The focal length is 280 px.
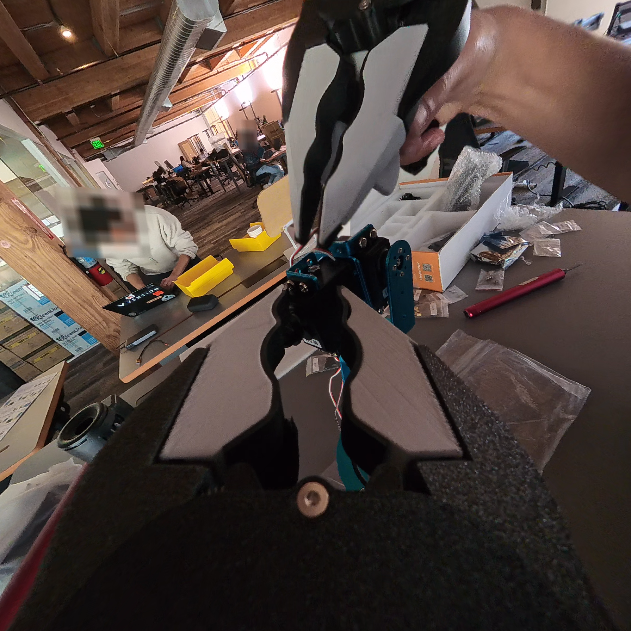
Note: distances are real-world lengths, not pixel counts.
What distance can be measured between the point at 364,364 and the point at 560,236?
657 millimetres

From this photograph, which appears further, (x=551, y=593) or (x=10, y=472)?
(x=10, y=472)

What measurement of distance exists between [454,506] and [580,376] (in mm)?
411

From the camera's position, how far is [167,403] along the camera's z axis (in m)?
0.074

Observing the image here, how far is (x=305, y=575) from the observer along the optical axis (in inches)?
1.68

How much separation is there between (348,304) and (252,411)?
0.205 ft

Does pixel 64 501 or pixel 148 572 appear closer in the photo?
pixel 148 572

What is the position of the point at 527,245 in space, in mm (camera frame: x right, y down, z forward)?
(400, -132, 532)

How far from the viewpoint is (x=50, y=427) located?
1445mm

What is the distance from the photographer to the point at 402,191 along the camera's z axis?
78.6 cm

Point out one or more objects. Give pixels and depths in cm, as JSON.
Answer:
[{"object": "foam insert", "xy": [454, 211], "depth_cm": 63.3}, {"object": "small servo assembly", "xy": [366, 267], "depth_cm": 16.2}, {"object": "dark table", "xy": [601, 344], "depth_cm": 35.9}, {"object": "red screwdriver", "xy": [517, 288], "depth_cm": 45.4}]

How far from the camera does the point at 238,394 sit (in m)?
0.077

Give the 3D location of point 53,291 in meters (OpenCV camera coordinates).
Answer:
(-1.891, -0.171, 2.066)

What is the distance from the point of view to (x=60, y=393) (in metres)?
1.530

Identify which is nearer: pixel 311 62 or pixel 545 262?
pixel 311 62

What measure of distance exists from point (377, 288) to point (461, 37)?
0.379ft

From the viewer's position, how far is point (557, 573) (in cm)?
4.6

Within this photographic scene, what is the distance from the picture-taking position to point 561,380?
0.343 metres
